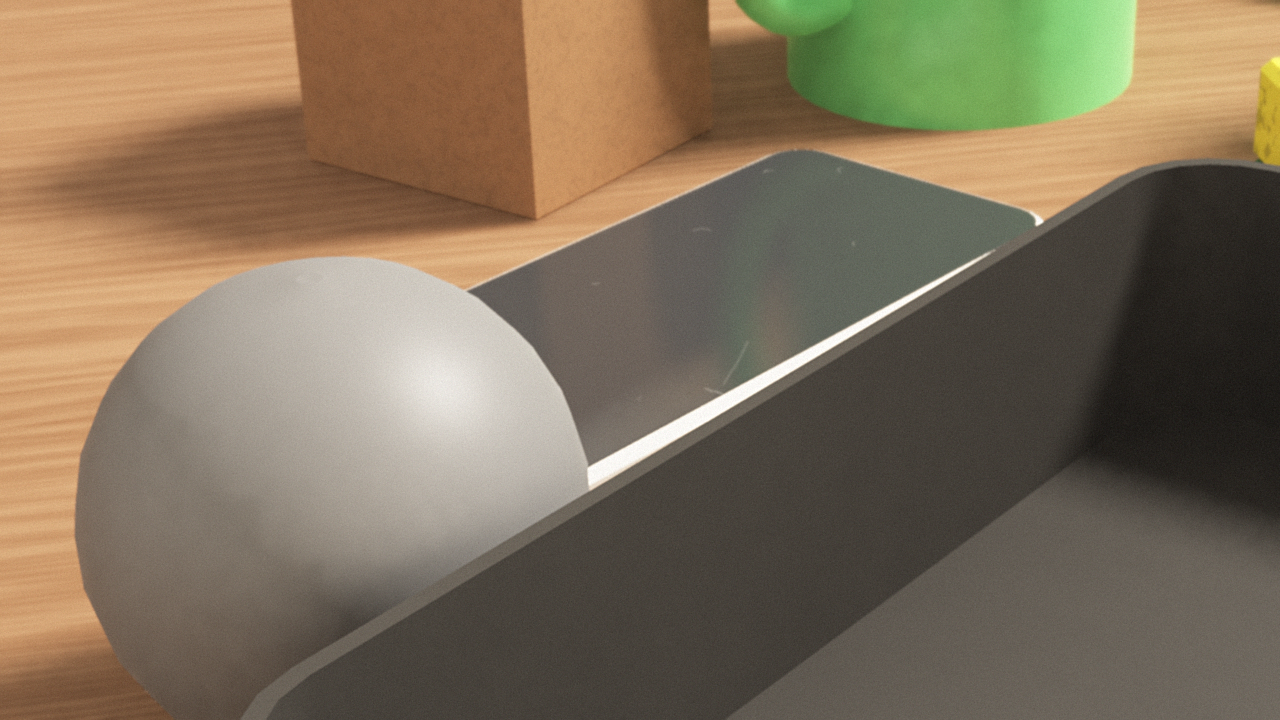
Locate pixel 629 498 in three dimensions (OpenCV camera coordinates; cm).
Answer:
(-0.1, 1.7, 27.3)

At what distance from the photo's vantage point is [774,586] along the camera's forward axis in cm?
30.3

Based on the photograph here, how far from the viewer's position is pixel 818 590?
1.023 ft

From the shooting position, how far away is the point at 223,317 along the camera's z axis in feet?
0.908

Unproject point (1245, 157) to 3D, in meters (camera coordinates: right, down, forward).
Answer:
(0.130, -0.043, 0.483)

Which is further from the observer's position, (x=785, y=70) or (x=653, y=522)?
(x=785, y=70)

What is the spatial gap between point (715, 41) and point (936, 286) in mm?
259

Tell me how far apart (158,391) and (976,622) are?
121 millimetres

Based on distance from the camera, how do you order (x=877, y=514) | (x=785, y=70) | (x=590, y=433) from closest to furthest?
1. (x=877, y=514)
2. (x=590, y=433)
3. (x=785, y=70)

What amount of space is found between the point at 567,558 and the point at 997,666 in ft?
0.247

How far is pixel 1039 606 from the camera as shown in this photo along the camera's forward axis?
0.324 m

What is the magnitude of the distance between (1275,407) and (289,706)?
194mm

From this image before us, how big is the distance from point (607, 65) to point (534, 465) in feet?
0.687

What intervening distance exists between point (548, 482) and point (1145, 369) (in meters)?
0.131

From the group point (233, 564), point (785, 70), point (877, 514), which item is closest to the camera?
point (233, 564)

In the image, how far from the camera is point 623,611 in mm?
278

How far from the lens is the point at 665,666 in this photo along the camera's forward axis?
11.35 inches

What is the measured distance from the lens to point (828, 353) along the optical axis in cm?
30.1

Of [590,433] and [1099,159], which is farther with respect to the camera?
[1099,159]

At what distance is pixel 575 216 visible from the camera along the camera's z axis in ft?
1.538

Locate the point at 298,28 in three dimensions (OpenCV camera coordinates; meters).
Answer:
(-0.074, -0.072, 0.489)

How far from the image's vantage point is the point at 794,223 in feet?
1.443
